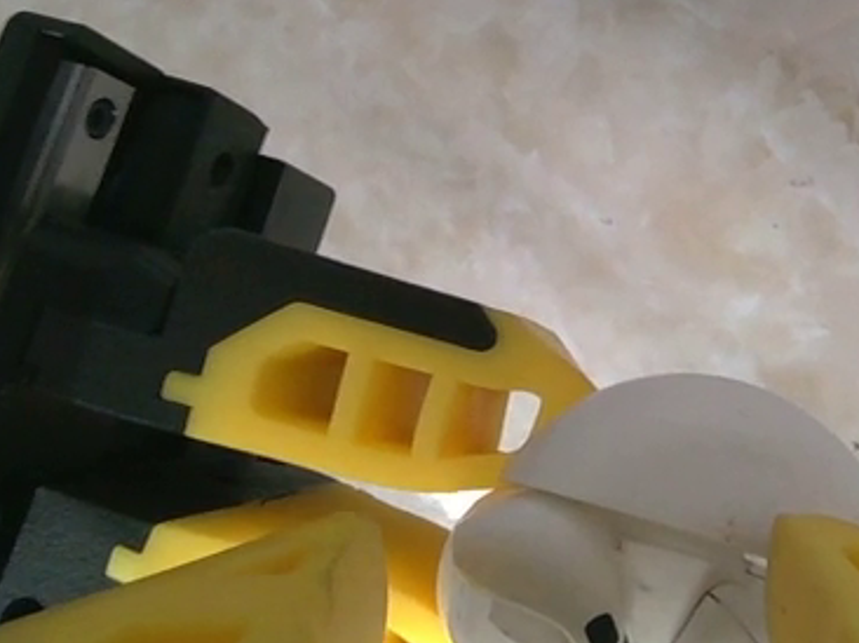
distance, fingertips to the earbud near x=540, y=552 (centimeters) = 1
